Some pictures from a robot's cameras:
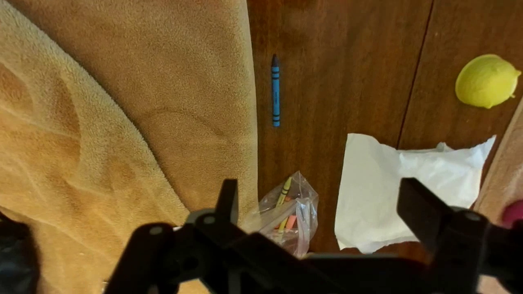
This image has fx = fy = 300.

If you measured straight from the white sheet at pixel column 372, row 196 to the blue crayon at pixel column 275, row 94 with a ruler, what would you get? approx. 20.9 cm
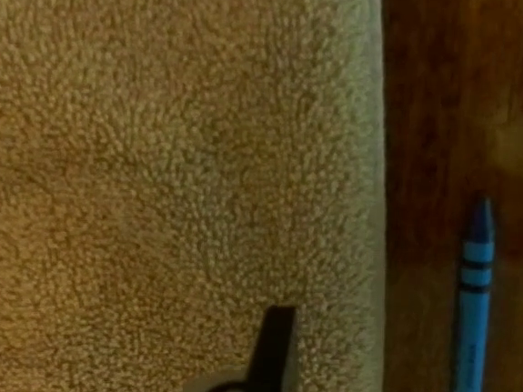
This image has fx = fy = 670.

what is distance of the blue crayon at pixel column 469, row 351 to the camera approx. 17.4 cm
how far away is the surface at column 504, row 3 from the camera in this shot approx. 15.3 cm
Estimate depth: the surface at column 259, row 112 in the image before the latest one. approx. 36.5 cm
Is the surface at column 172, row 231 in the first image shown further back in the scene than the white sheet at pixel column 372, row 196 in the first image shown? no
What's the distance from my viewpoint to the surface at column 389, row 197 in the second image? approx. 16.8 cm
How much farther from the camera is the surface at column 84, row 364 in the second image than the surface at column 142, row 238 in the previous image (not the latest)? 8.9 cm
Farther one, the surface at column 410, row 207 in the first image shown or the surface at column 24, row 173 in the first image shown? the surface at column 24, row 173 in the first image shown
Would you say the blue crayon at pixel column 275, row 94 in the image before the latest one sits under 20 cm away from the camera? no
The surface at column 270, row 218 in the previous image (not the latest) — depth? approx. 37.2 cm
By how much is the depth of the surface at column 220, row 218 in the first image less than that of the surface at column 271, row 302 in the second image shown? 6.2 cm
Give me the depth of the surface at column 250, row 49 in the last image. approx. 16.5 cm
